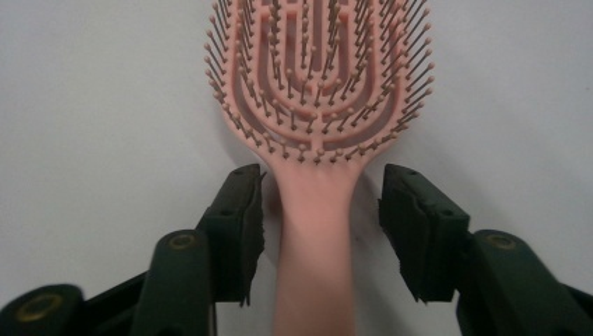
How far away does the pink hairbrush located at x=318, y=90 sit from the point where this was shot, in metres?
Estimated at 0.105 m.
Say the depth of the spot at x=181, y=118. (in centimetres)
Close to 11.9 cm.
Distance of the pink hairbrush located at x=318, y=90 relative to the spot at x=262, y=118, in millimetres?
I get 22 mm.
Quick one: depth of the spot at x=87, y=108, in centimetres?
Estimated at 11.9 cm.
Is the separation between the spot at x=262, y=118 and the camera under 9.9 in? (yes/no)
yes
